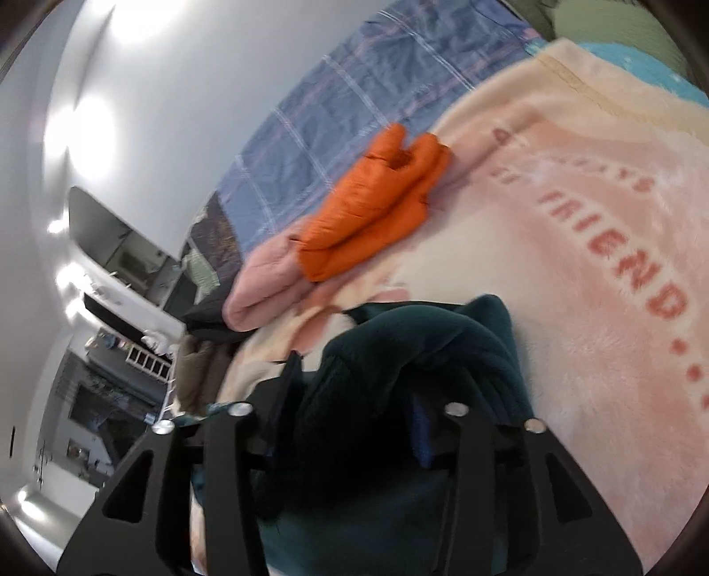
Say the depth of the spot at [155, 258]. Use inches. Reply in plain English. Answer: The spot at [155, 258] appears at a camera distance of 129.6 inches.
Depth estimate for the spot at [282, 99], please. Use inches. Reply in plain English. Answer: The depth of the spot at [282, 99] is 36.0 inches.
Which one is deeper in the image, the spot at [158, 118] or the spot at [386, 212]? Reply in plain English. Answer: Checking the spot at [386, 212] against the spot at [158, 118], the farther from the camera turns out to be the spot at [158, 118].
